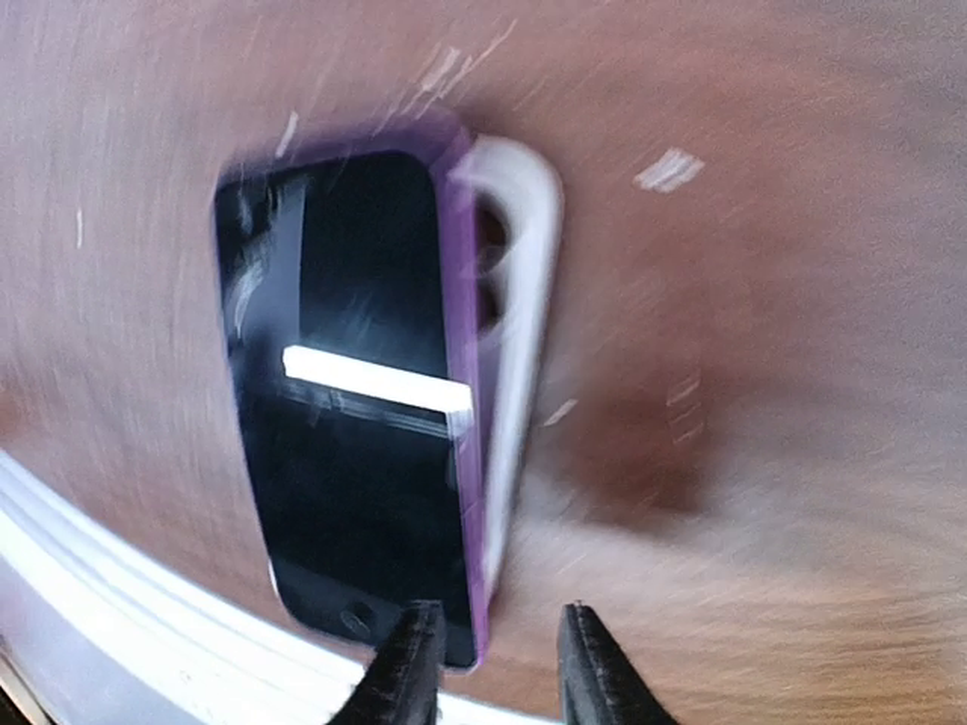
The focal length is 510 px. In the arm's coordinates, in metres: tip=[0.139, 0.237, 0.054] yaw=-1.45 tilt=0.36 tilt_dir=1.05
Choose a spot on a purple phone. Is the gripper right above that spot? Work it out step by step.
Purple phone: pixel (348, 248)
Going straight down, the gripper lands at: (544, 529)
Gap right in the picture: about -0.042 m
Gap up in the picture: about 0.076 m
Picture right, in the arm's axes = (cos(yaw), sin(yaw)) = (cos(-1.45), sin(-1.45)) = (0.121, -0.993)
Picture up, in the arm's axes = (-sin(yaw), cos(yaw)) = (0.993, 0.121)
Move = gap right * picture right + gap up * picture up = -0.042 * (0.121, -0.993) + 0.076 * (0.993, 0.121) = (0.070, 0.051) m
Goal = tip + move = (0.139, 0.237) + (0.070, 0.051) = (0.209, 0.288) m
Distance to move = sqrt(0.070^2 + 0.051^2) = 0.087 m
Lined up (within 0.02 m)? 0.087 >= 0.02, so no
